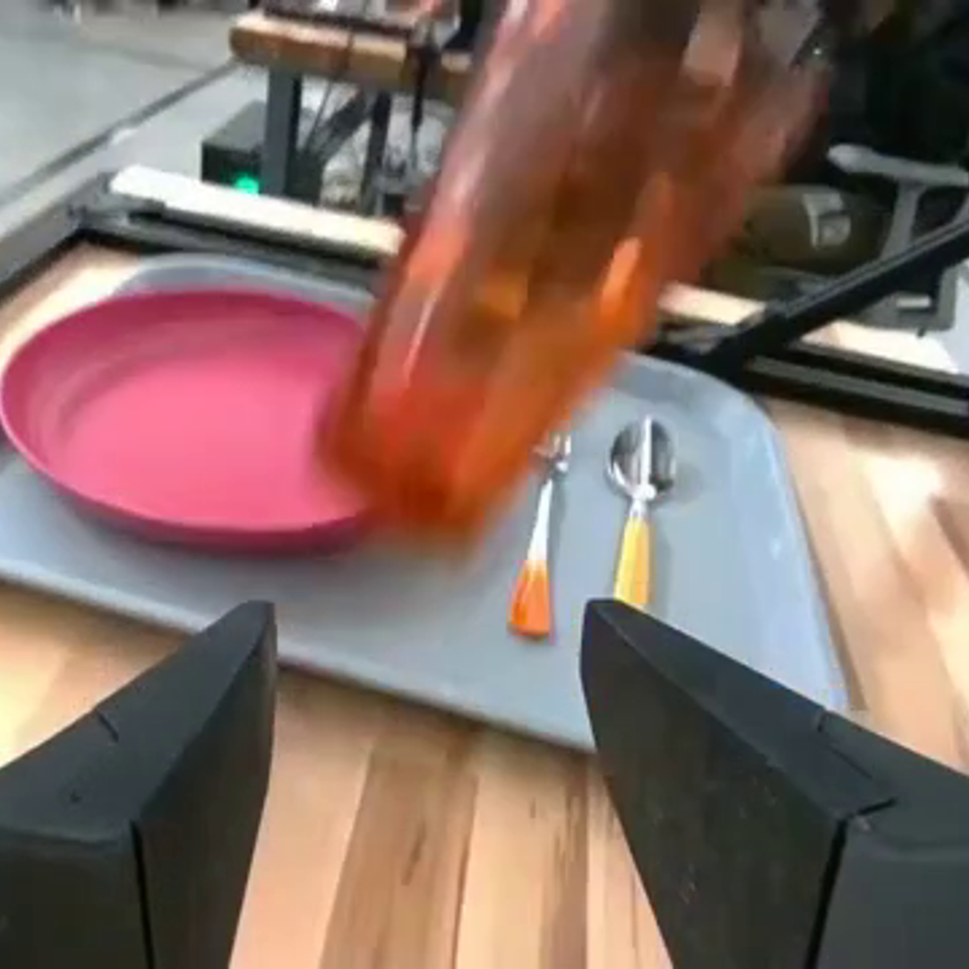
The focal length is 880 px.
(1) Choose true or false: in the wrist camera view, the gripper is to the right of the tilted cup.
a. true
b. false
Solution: b. false
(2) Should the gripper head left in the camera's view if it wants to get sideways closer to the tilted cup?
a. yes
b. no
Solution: b. no
